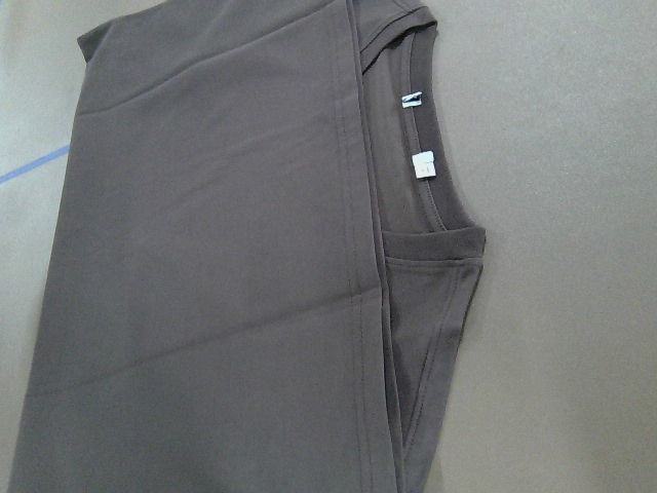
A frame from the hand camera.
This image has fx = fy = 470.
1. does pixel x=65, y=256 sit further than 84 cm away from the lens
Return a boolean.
False
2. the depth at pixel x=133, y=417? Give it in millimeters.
340 mm.
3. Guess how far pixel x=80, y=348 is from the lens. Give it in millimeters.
388 mm.
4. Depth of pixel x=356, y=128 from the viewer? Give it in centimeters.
34.6 cm.
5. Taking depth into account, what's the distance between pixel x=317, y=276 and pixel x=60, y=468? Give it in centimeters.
24.4 cm.
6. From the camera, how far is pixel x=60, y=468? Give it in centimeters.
35.2 cm.
